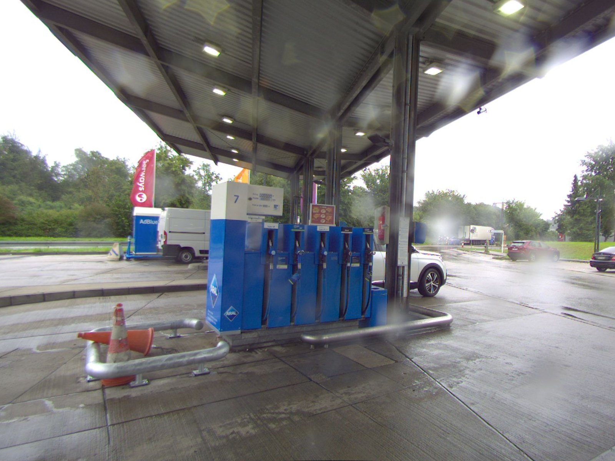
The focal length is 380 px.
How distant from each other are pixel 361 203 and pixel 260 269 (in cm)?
5575

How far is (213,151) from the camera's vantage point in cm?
2136

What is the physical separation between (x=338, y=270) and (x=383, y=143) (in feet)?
7.16

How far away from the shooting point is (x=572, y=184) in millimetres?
44151

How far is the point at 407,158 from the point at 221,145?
651 inches

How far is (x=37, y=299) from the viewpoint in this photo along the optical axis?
7.93 metres

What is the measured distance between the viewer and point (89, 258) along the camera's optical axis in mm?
18076

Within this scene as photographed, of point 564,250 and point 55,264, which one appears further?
point 564,250

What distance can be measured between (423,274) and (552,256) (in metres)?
27.0

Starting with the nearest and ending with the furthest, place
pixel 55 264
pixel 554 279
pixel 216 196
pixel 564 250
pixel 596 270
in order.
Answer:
pixel 216 196 → pixel 554 279 → pixel 55 264 → pixel 596 270 → pixel 564 250

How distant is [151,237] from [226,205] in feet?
53.8

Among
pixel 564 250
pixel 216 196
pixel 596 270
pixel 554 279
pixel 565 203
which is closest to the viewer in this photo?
pixel 216 196

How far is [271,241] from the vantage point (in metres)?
4.97

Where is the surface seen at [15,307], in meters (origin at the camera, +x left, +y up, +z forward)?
(5.23, -1.33, 7.20)

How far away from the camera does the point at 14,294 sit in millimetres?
7744

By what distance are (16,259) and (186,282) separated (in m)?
11.8

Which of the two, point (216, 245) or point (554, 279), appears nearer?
point (216, 245)

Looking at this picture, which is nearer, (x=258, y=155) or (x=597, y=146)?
(x=258, y=155)

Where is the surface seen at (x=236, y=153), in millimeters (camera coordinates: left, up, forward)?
(4014, 4235, 21986)

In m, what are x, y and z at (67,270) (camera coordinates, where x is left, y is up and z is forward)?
(8.07, -1.29, 13.40)

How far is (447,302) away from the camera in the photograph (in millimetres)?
7873

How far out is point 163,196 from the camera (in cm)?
4158

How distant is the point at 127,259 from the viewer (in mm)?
18827
